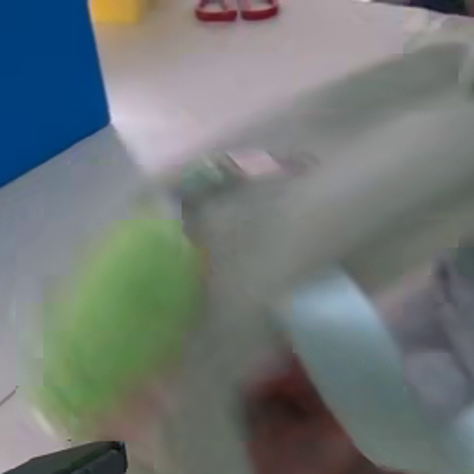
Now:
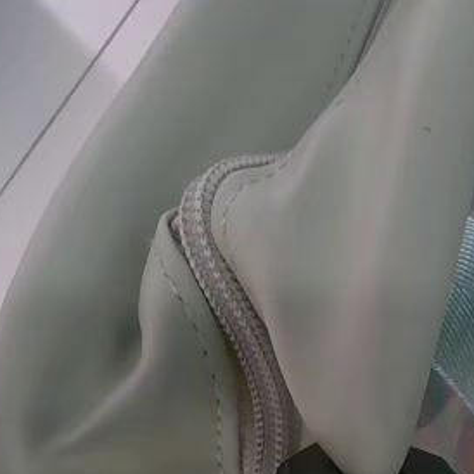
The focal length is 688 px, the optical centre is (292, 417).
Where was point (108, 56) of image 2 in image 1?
hidden
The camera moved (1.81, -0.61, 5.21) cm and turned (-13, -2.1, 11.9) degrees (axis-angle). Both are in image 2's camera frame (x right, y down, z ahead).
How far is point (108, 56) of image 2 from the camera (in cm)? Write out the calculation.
In image 1: hidden, so can't triangulate
Depth ≈ 37.6 cm
